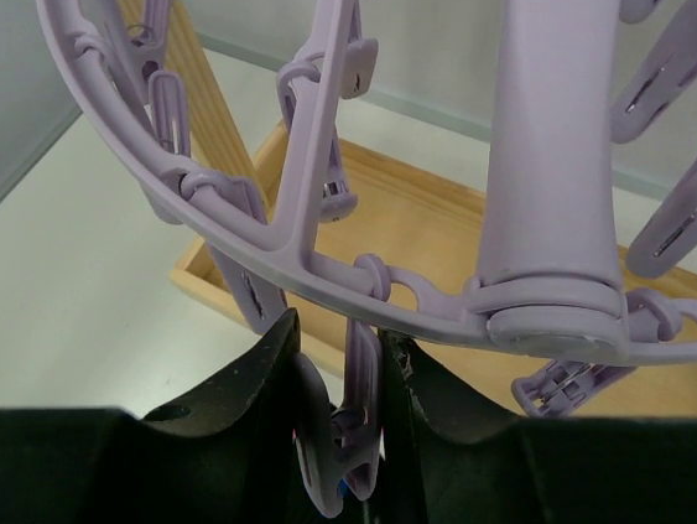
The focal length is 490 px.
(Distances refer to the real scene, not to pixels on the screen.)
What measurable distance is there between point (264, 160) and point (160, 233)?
0.522 ft

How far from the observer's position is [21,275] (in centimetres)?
58.3

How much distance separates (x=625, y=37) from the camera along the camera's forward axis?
44.0 centimetres

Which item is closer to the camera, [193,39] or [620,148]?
[193,39]

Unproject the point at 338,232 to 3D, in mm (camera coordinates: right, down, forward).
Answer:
(-11, -35, 565)

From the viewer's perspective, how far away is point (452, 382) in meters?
0.09

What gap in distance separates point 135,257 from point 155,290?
55mm

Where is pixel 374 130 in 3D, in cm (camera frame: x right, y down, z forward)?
(3.4, -17.2, 63.4)

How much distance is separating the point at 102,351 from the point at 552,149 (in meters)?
0.54

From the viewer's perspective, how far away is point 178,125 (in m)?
0.15

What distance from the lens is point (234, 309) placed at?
483 mm

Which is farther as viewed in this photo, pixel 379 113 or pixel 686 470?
pixel 379 113

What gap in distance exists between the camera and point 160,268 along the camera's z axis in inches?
22.48

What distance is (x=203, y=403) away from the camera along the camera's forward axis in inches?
3.16

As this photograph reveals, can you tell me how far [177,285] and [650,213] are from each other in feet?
1.75

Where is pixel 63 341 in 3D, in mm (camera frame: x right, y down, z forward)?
(-319, 89, 542)

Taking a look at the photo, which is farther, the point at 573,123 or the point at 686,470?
the point at 573,123

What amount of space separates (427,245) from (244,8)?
419 millimetres

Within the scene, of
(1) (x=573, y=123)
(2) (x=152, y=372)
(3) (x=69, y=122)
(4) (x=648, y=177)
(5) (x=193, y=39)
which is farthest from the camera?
(3) (x=69, y=122)

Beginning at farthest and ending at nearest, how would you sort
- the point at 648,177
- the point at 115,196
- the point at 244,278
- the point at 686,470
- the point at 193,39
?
the point at 115,196 > the point at 648,177 > the point at 193,39 > the point at 244,278 > the point at 686,470

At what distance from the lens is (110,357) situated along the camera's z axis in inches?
20.82

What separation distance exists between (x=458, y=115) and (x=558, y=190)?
0.56 meters

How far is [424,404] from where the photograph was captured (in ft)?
0.26
